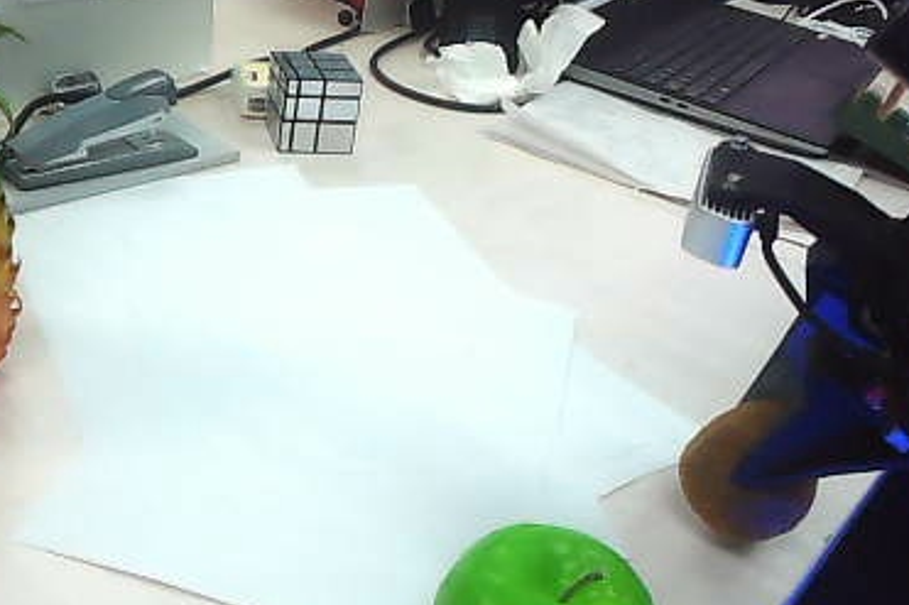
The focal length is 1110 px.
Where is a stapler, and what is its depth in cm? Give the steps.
Position in the image: (113, 133)
Opposite edges: (2, 151), (167, 115)
Span in pixels = sqrt((167 - 2)^2 + (151 - 115)^2) = 169 px
Physical span ≈ 11.4 cm
Distance = focal length * physical span / span in pixels = 1110 * 11.4 / 169 = 74.9 cm
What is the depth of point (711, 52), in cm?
109.8
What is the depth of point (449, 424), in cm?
56.3
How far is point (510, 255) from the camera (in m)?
0.725
